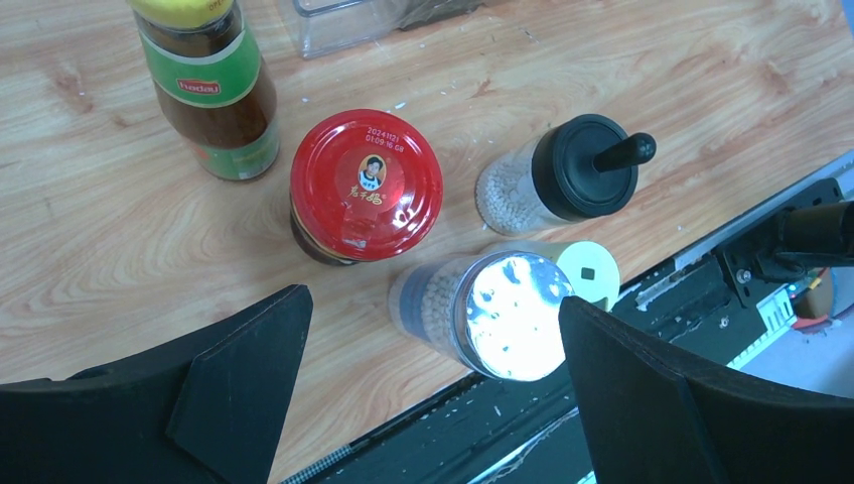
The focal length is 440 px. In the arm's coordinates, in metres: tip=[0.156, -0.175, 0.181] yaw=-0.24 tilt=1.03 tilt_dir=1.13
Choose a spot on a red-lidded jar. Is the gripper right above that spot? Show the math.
Red-lidded jar: pixel (366, 173)
Where the gripper would land: (358, 298)
Error right in the picture ≈ -0.019 m
Error up in the picture ≈ 0.053 m
Picture right, in the arm's axes = (cos(yaw), sin(yaw)) = (cos(-0.24), sin(-0.24)) = (0.971, -0.238)
Picture up, in the arm's axes = (-sin(yaw), cos(yaw)) = (0.238, 0.971)
Move = error right × picture right + error up × picture up = -0.019 × (0.971, -0.238) + 0.053 × (0.238, 0.971) = (-0.006, 0.056) m
Goal = tip + move = (0.156, -0.175) + (-0.006, 0.056) = (0.150, -0.119) m
Distance to move = √((-0.006)² + 0.056²) = 0.056 m
Lined up (within 0.02 m)? 0.056 ≥ 0.02, so no
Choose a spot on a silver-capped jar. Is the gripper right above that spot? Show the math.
Silver-capped jar: pixel (475, 305)
Where the gripper would land: (358, 298)
Error right in the picture ≈ 0.027 m
Error up in the picture ≈ -0.002 m
Picture right, in the arm's axes = (cos(yaw), sin(yaw)) = (cos(-0.24), sin(-0.24)) = (0.971, -0.238)
Picture up, in the arm's axes = (-sin(yaw), cos(yaw)) = (0.238, 0.971)
Move = error right × picture right + error up × picture up = 0.027 × (0.971, -0.238) + (-0.002) × (0.238, 0.971) = (0.026, -0.008) m
Goal = tip + move = (0.156, -0.175) + (0.026, -0.008) = (0.182, -0.183) m
Distance to move = √(0.026² + (-0.008)²) = 0.027 m
Lined up (within 0.02 m)? 0.027 ≥ 0.02, so no
